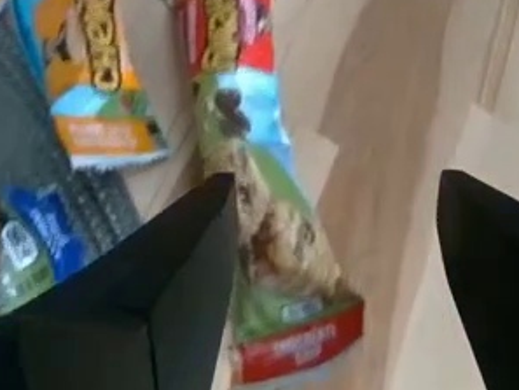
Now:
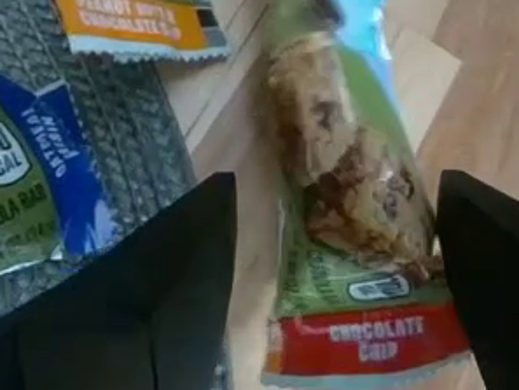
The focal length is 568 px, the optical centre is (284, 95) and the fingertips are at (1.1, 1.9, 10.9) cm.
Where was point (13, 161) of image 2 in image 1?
[28, 250]
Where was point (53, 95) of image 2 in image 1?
[50, 196]
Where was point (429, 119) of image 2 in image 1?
[320, 189]
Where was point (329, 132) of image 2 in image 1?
[250, 205]
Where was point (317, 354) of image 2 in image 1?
[266, 365]
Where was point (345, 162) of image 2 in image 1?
[264, 225]
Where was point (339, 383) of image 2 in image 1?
[283, 381]
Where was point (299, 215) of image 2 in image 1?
[240, 267]
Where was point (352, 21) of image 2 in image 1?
[256, 126]
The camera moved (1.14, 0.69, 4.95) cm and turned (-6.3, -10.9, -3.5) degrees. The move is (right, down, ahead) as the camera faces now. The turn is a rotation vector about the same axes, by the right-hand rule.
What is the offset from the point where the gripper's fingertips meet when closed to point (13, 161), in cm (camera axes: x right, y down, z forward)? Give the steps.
In image 1: (28, 250)
Lens distortion: small
With the camera's turn undone = (28, 250) rotated by (6.3, 10.9, 3.5) degrees = (147, 166)
Parallax in x = 147 − 13 = 134 px
Pixels from centre = 147 − 284 = -137 px
Depth = (focal length × move right − pixels from centre × move ahead) ÷ parallax = (568 × 1.14 − (-137) × 4.95) ÷ 134 = (647.52 − (-678.15)) ÷ 134 = 1325.67 ÷ 134 = 9.9 cm
Right of the camera = (x − centre x) × depth ÷ focal length = (13 − 284) × 9.9 ÷ 568 = -4.7 cm
Down from the camera = (y − centre y) × depth ÷ focal length = (161 − 95) × 9.9 ÷ 568 = 1.2 cm
Offset = (right, down, depth) − fingertips = (-4.7, 1.2, 9.9) − (1.1, 1.9, 10.9) = (-5.8, -0.7, -1.0) cm
Between the fingers? no
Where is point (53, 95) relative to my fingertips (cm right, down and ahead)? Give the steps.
In image 1: (50, 196)
Lens distortion: small
With the camera's turn undone = (50, 196) rotated by (6.3, 10.9, 3.5) degrees = (167, 118)
Parallax in x = 167 − 53 = 114 px
Pixels from centre = 167 − 284 = -117 px
Depth = (focal length × move right − pixels from centre × move ahead) ÷ parallax = (568 × 1.14 − (-117) × 4.95) ÷ 114 = (647.52 − (-579.15)) ÷ 114 = 1226.67 ÷ 114 = 10.8 cm
Right of the camera = (x − centre x) × depth ÷ focal length = (53 − 284) × 10.8 ÷ 568 = -4.4 cm
Down from the camera = (y − centre y) × depth ÷ focal length = (95 − 95) × 10.8 ÷ 568 = 0.0 cm
Offset = (right, down, depth) − fingertips = (-4.4, 0.0, 10.8) − (1.1, 1.9, 10.9) = (-5.5, -1.9, -0.1) cm
Between the fingers? no
